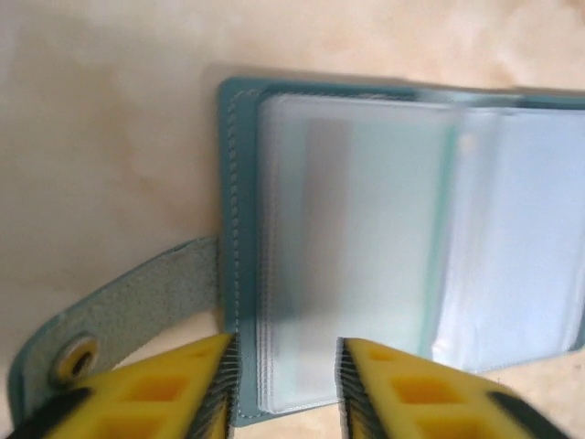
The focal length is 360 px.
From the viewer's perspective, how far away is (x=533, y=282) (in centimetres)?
13.3

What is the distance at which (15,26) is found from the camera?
7.7 cm

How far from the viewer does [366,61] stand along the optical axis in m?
0.103

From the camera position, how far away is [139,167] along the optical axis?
0.298 ft

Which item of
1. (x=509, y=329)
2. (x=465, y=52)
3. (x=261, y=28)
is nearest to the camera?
(x=261, y=28)

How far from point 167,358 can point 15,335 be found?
4.7 cm

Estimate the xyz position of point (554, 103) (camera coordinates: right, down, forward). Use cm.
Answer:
(9.3, -4.1, 12.3)

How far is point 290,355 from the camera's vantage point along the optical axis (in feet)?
0.357

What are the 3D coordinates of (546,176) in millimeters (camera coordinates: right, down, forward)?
(90, -16, 123)

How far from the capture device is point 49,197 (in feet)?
0.282

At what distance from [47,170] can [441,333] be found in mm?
130

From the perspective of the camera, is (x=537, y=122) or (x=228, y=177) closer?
(x=228, y=177)

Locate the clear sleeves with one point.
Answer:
[356, 239]

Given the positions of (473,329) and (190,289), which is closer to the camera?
(190,289)

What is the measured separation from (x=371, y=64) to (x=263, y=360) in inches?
3.65

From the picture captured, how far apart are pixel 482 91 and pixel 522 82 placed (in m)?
0.017

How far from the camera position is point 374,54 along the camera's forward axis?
103mm

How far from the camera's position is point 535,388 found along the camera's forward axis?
0.541ft
